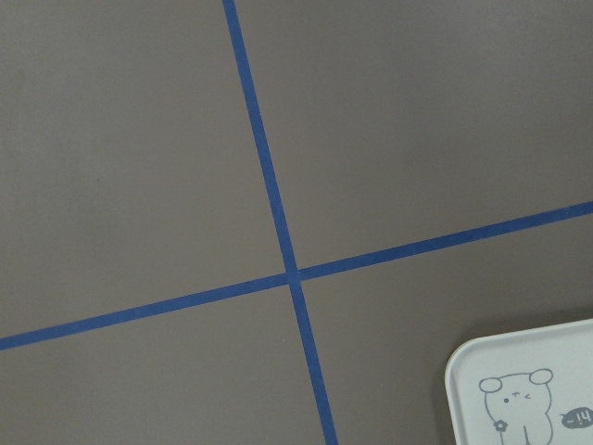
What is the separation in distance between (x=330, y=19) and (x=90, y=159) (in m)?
0.24

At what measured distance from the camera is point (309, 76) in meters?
0.37

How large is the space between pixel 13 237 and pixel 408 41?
1.234 ft

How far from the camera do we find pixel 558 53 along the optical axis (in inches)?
14.36

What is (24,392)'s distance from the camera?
1.172ft

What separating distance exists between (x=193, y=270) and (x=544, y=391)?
301 millimetres

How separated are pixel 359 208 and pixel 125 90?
8.84 inches

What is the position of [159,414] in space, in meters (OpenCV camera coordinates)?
(-0.113, 0.156, 0.354)

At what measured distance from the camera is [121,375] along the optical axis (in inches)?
14.03

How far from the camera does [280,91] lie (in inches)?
14.50

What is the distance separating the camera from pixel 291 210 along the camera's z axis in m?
0.36

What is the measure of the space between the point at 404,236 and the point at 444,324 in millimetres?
79

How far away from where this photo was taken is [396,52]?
1.208 ft

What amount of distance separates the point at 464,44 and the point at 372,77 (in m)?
0.08

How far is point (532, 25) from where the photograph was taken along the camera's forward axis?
0.37 metres

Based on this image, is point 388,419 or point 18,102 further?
point 18,102

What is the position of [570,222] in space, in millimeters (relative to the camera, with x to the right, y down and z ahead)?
(226, -3, 355)

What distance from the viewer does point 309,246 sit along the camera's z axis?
0.36 metres

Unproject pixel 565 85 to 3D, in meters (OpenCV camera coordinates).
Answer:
(0.227, -0.118, 0.363)
